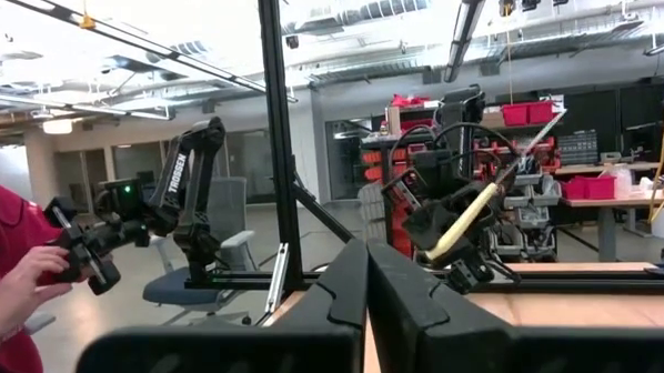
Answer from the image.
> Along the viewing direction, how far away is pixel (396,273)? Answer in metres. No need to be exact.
0.08 m.
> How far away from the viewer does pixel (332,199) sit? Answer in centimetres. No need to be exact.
526 cm.
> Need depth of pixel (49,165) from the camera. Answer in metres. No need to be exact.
5.06 m.
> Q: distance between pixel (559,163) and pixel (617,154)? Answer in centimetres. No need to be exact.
211 cm.
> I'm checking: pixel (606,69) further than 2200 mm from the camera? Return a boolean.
True
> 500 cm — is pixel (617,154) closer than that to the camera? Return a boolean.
True
